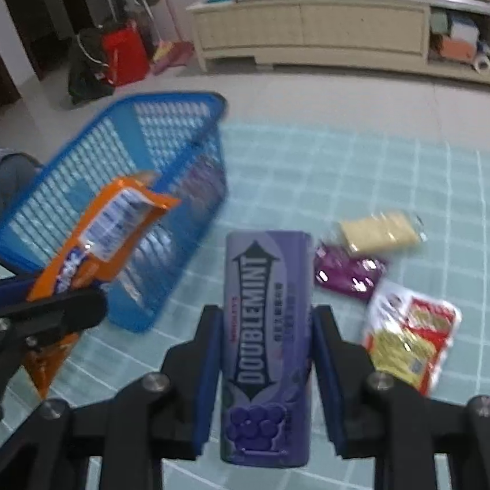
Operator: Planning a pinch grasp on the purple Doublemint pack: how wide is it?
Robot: Approximately 2.6 centimeters
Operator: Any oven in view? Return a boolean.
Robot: False
